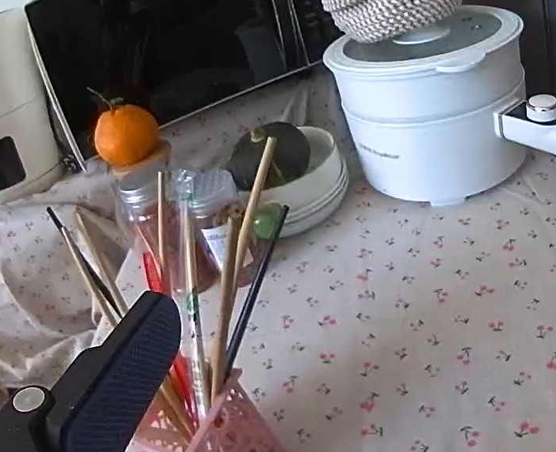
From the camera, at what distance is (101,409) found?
0.277ft

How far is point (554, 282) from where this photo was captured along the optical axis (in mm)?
388

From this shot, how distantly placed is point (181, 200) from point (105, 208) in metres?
0.29

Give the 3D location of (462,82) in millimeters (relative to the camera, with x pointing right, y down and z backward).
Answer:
(177, -139, -433)

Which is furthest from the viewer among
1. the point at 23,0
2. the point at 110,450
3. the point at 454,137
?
the point at 23,0

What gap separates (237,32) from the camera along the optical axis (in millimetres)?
659

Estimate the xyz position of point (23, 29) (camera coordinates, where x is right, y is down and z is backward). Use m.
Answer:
(-0.430, -0.289, -0.666)

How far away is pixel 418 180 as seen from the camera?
520 millimetres

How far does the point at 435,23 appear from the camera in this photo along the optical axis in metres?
0.50

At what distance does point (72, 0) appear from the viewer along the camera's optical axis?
0.56 metres

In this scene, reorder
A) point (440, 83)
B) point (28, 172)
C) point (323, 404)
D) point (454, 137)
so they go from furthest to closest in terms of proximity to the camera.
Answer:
point (28, 172) → point (454, 137) → point (440, 83) → point (323, 404)

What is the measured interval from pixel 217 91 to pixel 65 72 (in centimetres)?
22.7

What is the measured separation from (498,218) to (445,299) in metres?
0.13

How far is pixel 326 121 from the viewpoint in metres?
0.79

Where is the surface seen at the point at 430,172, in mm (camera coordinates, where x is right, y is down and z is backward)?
(165, -57, -506)

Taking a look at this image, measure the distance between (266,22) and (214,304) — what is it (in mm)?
402

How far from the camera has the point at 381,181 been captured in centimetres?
55.8

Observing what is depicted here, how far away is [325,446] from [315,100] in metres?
0.57

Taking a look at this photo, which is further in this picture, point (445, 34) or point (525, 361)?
point (445, 34)

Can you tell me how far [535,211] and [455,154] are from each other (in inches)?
4.30

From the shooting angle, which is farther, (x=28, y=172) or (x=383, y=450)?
(x=28, y=172)

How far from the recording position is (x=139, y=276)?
2.018 ft
